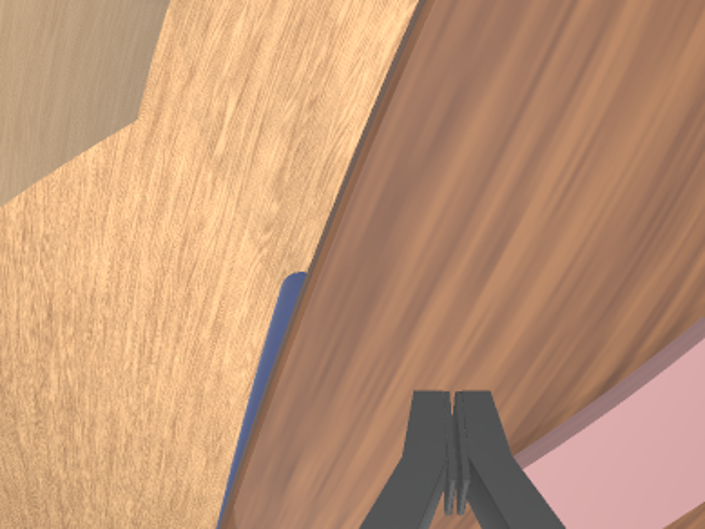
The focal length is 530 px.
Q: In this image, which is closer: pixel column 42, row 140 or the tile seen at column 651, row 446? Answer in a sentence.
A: In the depth comparison of pixel column 42, row 140 and the tile seen at column 651, row 446, the closer one is the tile seen at column 651, row 446.
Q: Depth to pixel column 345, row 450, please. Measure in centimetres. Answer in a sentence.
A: The range from the camera to pixel column 345, row 450 is 19.7 cm.
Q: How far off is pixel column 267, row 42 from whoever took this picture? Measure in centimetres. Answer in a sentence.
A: From where the picture was taken, pixel column 267, row 42 is about 83.0 cm away.
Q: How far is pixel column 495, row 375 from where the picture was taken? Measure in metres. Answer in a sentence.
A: The range from the camera to pixel column 495, row 375 is 0.177 m.
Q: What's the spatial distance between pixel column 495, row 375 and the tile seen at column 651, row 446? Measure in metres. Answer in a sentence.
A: The direct distance between pixel column 495, row 375 and the tile seen at column 651, row 446 works out to 0.079 m.
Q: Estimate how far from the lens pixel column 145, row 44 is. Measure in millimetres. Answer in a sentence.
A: Looking through the camera, pixel column 145, row 44 is about 785 mm away.
